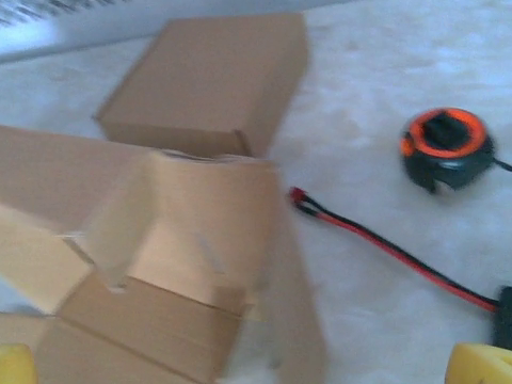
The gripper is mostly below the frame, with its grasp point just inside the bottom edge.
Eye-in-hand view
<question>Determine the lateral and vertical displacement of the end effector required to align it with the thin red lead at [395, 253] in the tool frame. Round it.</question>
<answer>Right 4 inches / down 3 inches</answer>
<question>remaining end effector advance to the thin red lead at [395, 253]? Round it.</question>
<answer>6 inches</answer>
